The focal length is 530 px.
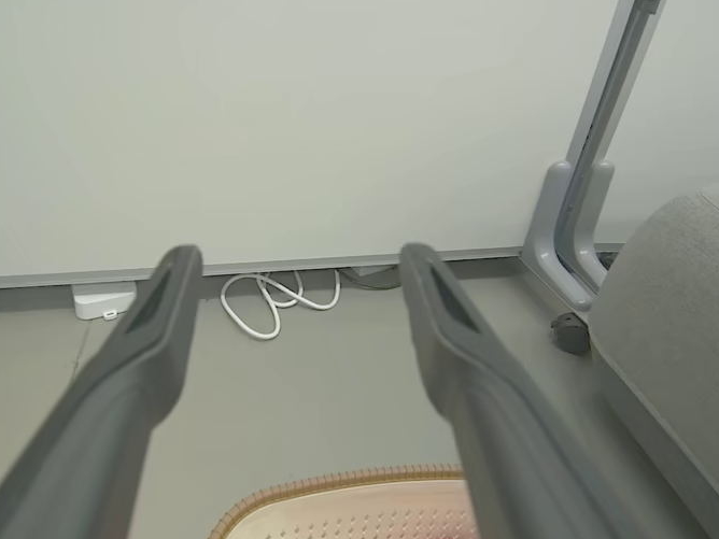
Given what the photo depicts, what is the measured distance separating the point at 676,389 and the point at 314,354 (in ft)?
1.441

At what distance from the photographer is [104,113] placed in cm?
61.6

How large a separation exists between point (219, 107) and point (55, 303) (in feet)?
1.371

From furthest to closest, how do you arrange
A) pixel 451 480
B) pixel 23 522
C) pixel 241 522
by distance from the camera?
pixel 451 480 → pixel 241 522 → pixel 23 522

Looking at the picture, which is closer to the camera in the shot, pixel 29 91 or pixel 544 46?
pixel 29 91

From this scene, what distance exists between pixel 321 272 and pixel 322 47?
1.345 ft

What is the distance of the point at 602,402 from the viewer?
0.775m

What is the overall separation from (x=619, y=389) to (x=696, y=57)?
51.9 cm

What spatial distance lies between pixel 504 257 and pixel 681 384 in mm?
417

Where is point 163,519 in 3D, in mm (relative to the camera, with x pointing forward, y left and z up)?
(557, 206, -262)

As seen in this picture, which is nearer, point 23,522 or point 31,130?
point 23,522

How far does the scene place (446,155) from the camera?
787mm

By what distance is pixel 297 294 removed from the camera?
0.865 meters

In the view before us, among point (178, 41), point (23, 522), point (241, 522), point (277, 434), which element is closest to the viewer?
point (23, 522)

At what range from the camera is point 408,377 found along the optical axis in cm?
76.7

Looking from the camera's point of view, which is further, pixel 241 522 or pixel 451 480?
pixel 451 480

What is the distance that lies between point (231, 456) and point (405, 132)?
1.580 feet

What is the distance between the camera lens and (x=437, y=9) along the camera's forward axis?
65.1cm

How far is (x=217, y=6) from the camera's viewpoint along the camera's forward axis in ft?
1.901

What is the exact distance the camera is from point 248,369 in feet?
2.424

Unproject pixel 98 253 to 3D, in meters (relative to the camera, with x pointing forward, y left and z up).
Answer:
(0.729, 0.374, 0.022)

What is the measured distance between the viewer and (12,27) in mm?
532

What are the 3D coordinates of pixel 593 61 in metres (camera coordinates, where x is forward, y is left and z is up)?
(0.757, -0.337, 0.299)
